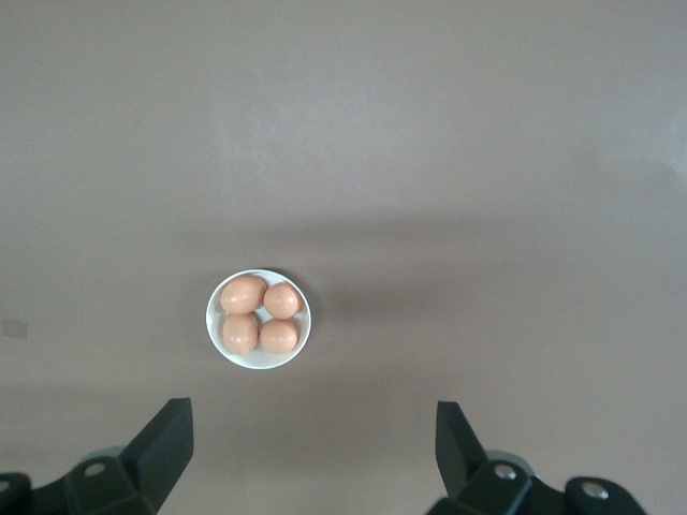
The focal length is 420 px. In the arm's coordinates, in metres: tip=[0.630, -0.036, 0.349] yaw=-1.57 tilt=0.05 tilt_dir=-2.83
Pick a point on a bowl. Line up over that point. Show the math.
Bowl: at (213, 327)
Where the gripper would land: (329, 261)
Offset right in the image ≈ -0.136 m
Offset up in the image ≈ -0.069 m
Image right, in the arm's axes = (cos(yaw), sin(yaw)) = (cos(-1.57), sin(-1.57)) = (0.001, -1.000)
Image up, in the arm's axes = (-sin(yaw), cos(yaw)) = (1.000, 0.001)
Move = offset right × image right + offset up × image up = -0.136 × (0.001, -1.000) + (-0.069) × (1.000, 0.001) = (-0.069, 0.136) m
Goal = tip + move = (0.630, -0.036) + (-0.069, 0.136) = (0.561, 0.100) m
Length of the move = √((-0.069)² + 0.136²) = 0.153 m
Lined up before moving (within 0.02 m)? 0.153 ≥ 0.02, so no
